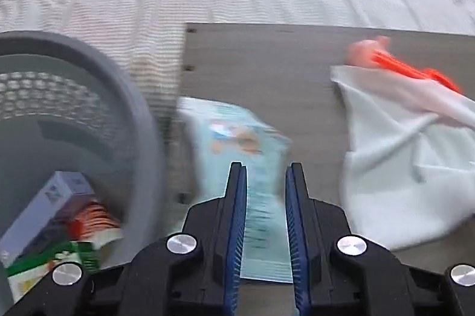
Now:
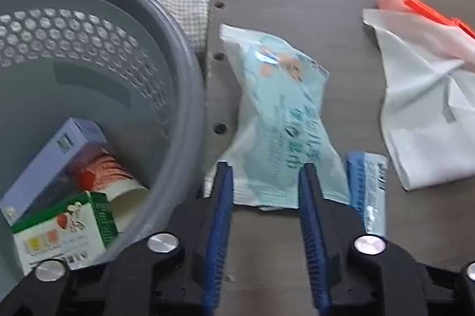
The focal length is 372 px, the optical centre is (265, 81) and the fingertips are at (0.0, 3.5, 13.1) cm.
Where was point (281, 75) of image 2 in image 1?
[232, 150]
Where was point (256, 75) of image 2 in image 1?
[206, 152]
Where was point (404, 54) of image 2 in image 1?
[371, 113]
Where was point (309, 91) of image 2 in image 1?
[264, 163]
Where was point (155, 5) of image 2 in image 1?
[121, 75]
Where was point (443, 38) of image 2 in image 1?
[416, 92]
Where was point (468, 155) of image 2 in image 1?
[435, 216]
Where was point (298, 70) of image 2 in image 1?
[253, 142]
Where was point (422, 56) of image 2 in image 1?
[390, 115]
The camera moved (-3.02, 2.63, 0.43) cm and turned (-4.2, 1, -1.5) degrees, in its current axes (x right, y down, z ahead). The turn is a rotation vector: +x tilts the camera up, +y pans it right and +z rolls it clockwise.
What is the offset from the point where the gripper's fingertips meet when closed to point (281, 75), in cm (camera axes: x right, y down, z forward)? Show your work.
In image 1: (232, 150)
Lens distortion: small
With the camera's turn undone = (232, 150) rotated by (4.2, -1, 1.5) degrees = (224, 121)
Parallax in x = 224 − 281 = -57 px
Pixels from centre = 224 − 265 = -41 px
Depth = (focal length × move right − pixels from centre × move ahead) / parallax = (372 × (-3.02) − (-41) × 0.43) / (-57) = (-1123.44 − (-17.63)) / (-57) = -1105.81 / (-57) = 19.4 cm
Right of the camera = (x − centre x) × depth / focal length = (281 − 265) × 19.4 / 372 = 0.8 cm
Down from the camera = (y − centre y) × depth / focal length = (75 − 81) × 19.4 / 372 = -0.3 cm
Offset = (right, down, depth) − fingertips = (0.8, -0.3, 19.4) − (0.0, 3.5, 13.1) = (0.8, -3.8, 6.3) cm
Would the fingertips close on that exact spot? no
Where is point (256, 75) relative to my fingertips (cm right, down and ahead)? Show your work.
In image 1: (206, 152)
Lens distortion: small
With the camera's turn undone = (206, 152) rotated by (4.2, -1, 1.5) degrees = (199, 123)
Parallax in x = 199 − 256 = -57 px
Pixels from centre = 199 − 265 = -66 px
Depth = (focal length × move right − pixels from centre × move ahead) / parallax = (372 × (-3.02) − (-66) × 0.43) / (-57) = (-1123.44 − (-28.38)) / (-57) = -1095.06 / (-57) = 19.2 cm
Right of the camera = (x − centre x) × depth / focal length = (256 − 265) × 19.2 / 372 = -0.5 cm
Down from the camera = (y − centre y) × depth / focal length = (75 − 81) × 19.2 / 372 = -0.3 cm
Offset = (right, down, depth) − fingertips = (-0.5, -0.3, 19.2) − (0.0, 3.5, 13.1) = (-0.5, -3.8, 6.1) cm
Would the fingertips close on that exact spot? no
